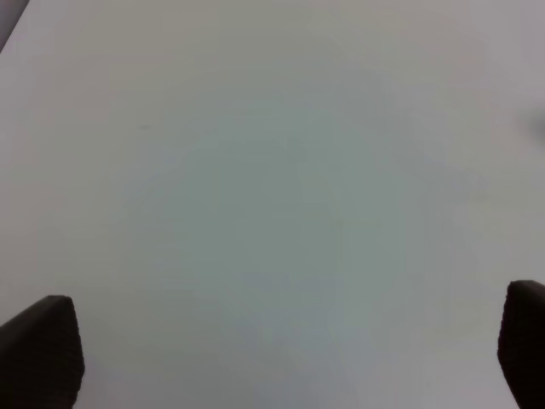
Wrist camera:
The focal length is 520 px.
Q1. If I'm looking through this camera, how far away is the spot at (416, 172) in mm? Format: JSON
A1. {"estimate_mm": 457}

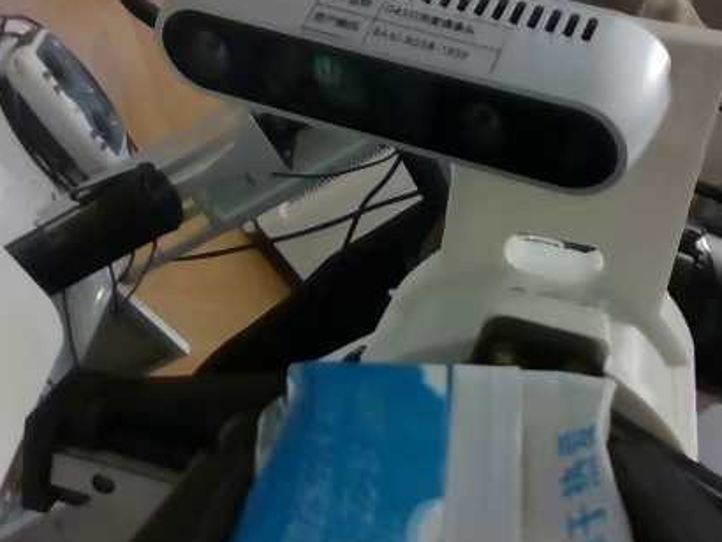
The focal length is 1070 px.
Q2. If I'm looking through this camera, how far away is the spot at (36, 238) in mm? Format: JSON
A2. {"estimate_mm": 1060}

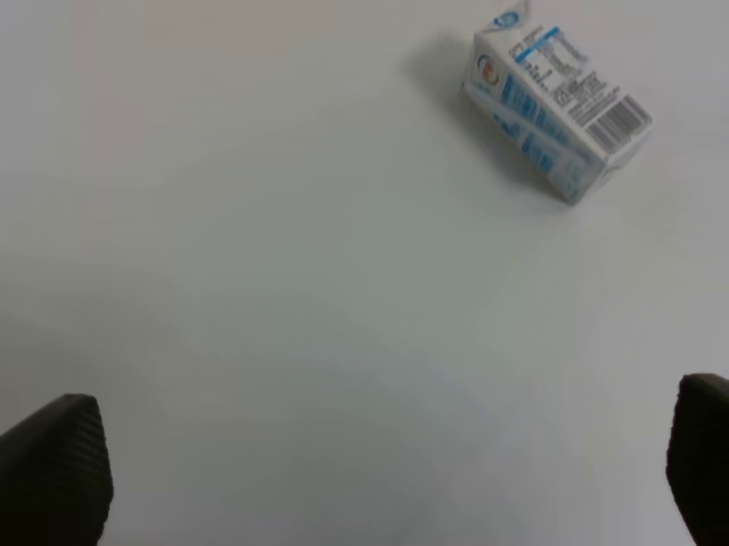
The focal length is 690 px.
Q3. If I'm looking through this camera, how far away is the spot at (681, 105) in mm? Format: JSON
A3. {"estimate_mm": 443}

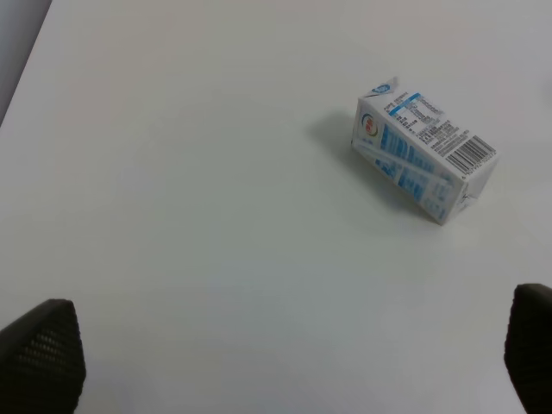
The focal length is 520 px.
Q4. If I'm looking through this camera, how far away is the spot at (445, 48) in mm? Format: JSON
A4. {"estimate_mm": 518}

